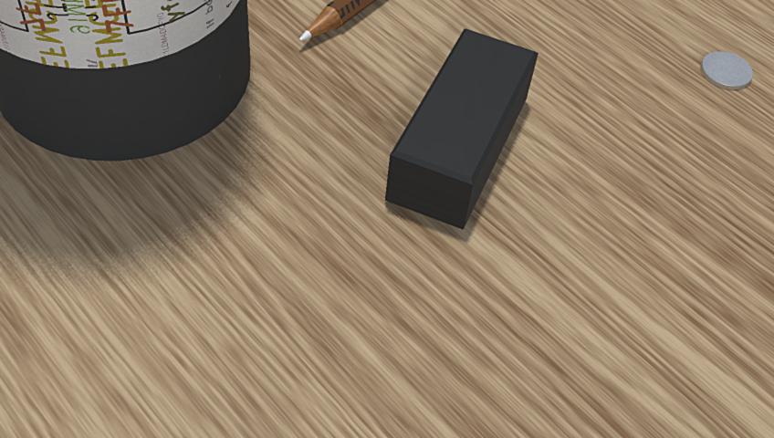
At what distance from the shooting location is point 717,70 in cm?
34.8

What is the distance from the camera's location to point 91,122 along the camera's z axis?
0.288 metres

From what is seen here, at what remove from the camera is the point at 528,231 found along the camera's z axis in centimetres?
29.6

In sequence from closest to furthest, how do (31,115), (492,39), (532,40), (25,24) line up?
(25,24) < (31,115) < (492,39) < (532,40)

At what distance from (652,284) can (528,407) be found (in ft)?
0.199

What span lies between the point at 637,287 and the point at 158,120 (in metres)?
0.157

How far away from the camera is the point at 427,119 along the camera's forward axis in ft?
0.951

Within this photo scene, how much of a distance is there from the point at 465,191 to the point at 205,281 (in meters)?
0.081

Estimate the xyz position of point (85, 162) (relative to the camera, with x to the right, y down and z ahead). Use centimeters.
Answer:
(-9.7, -1.8, 30.1)

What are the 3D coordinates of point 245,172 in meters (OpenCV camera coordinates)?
(-0.046, -0.015, 0.303)

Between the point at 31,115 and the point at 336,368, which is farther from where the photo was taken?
the point at 31,115

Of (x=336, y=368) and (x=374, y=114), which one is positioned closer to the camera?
(x=336, y=368)

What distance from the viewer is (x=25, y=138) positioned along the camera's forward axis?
12.03 inches

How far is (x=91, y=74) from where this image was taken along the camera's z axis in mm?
273

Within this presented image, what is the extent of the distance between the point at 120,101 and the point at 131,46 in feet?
0.071

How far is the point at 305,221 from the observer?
0.292m

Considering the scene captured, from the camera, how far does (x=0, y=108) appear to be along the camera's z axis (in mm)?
307
